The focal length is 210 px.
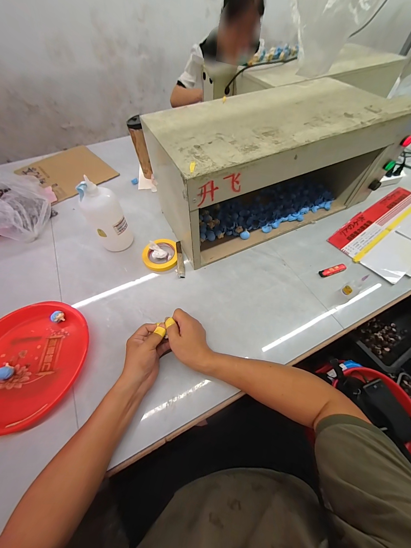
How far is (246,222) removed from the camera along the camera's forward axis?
658 millimetres

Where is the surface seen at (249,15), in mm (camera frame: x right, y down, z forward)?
(178, -1041, 834)

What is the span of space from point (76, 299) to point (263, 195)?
66.4 centimetres

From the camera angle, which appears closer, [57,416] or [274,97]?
[57,416]

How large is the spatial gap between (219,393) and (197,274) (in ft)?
0.962

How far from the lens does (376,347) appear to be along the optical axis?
0.841 meters

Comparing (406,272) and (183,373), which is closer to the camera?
(183,373)

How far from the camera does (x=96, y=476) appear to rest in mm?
324

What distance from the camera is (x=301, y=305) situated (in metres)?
0.528

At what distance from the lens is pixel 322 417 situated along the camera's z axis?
0.334 meters

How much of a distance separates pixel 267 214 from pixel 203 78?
520mm

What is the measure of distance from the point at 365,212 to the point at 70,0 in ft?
6.817

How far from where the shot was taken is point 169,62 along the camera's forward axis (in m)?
1.640

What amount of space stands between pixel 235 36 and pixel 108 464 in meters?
1.482

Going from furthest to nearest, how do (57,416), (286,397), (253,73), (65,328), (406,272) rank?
1. (253,73)
2. (406,272)
3. (65,328)
4. (57,416)
5. (286,397)

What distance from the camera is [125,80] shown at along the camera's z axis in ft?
5.232

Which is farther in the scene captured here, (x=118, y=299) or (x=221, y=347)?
(x=118, y=299)

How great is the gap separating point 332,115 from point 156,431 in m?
0.773

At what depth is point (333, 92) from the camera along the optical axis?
1.787 ft

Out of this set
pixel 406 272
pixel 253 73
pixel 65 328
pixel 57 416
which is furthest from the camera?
pixel 253 73

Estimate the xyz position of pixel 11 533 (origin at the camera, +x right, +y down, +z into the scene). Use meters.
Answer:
(-0.252, 0.337, 0.269)

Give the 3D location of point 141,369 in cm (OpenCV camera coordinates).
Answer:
(-11.8, 17.5, 37.9)

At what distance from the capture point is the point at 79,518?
304mm
